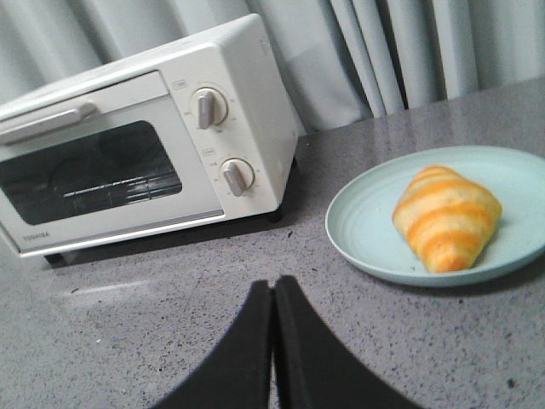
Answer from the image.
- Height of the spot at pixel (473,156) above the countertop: 20 mm
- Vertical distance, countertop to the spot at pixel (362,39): 122 mm
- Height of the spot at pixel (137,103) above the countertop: 174 mm
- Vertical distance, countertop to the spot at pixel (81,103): 191 mm
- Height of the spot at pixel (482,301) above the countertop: 0 mm
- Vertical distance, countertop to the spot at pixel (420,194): 49 mm
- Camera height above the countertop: 235 mm
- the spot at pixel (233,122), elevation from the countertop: 132 mm
